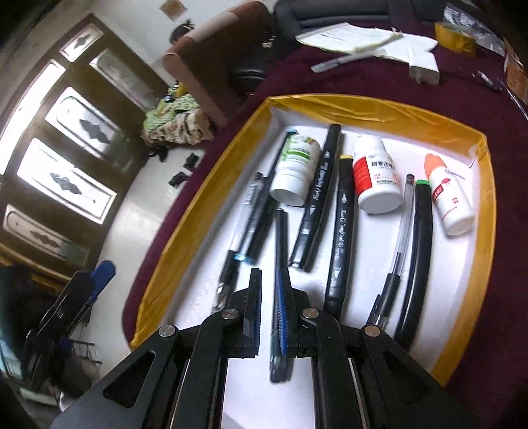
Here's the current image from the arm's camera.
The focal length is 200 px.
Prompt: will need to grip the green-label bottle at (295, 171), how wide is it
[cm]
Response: Close to 3.1 centimeters.

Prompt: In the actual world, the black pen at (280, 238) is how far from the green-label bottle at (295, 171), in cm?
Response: ~5.4 centimeters

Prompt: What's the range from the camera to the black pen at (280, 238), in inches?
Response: 6.3 inches from the camera.

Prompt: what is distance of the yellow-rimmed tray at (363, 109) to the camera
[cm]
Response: I'd estimate 14.1 centimeters.

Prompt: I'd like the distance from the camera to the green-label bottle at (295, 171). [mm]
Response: Maybe 151 millimeters.

